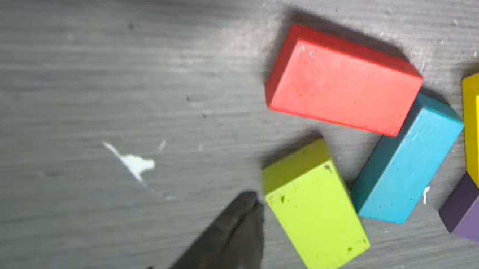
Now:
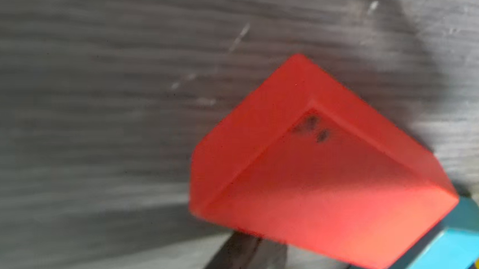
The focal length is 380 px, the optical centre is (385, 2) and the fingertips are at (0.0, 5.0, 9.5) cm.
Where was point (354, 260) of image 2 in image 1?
[363, 126]
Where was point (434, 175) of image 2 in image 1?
[408, 66]
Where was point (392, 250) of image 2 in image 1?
[387, 119]
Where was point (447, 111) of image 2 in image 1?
[415, 32]
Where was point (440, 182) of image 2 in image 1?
[410, 73]
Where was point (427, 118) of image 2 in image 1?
[402, 36]
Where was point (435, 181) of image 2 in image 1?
[409, 68]
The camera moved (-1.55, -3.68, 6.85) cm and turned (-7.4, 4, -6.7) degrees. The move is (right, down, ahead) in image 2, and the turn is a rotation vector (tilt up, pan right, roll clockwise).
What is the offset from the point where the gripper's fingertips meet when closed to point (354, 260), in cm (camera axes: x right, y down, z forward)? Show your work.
In image 1: (363, 126)
Lens distortion: small
With the camera's turn undone = (363, 126) rotated by (7.4, -4, 6.7) degrees = (326, 70)
Parallax in y = 70 - 260 = -190 px
Pixels from centre = 70 - 2 = 68 px
Depth = (focal length * move down - pixels from centre * move ahead) / parallax = (380 * (-3.68) - 68 * 6.85) / (-190) = (-1398.4 - 465.8) / (-190) = -1864.2 / (-190) = 9.8 cm
Right of the camera ≈ -0.8 cm
Down from the camera ≈ 6.3 cm
Offset = (right, down, depth) - fingertips = (-0.8, 6.3, 9.8) - (0.0, 5.0, 9.5) = (-0.8, 1.3, 0.3) cm
Is that point where the fingertips would close? maybe
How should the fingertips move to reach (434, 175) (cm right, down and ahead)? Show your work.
In image 1: (408, 66)
Lens distortion: small
With the camera's turn undone = (408, 66) rotated by (7.4, -4, 6.7) degrees = (377, 17)
Parallax in y = 17 - 175 = -158 px
Pixels from centre = 17 - 2 = 15 px
Depth = (focal length * move down - pixels from centre * move ahead) / parallax = (380 * (-3.68) - 15 * 6.85) / (-158) = (-1398.4 - 102.75) / (-158) = -1501.15 / (-158) = 9.5 cm
Right of the camera ≈ 1.2 cm
Down from the camera ≈ 4.1 cm
Offset = (right, down, depth) - fingertips = (1.2, 4.1, 9.5) - (0.0, 5.0, 9.5) = (1.2, -0.9, 0.0) cm
Is that point where the fingertips would close? yes
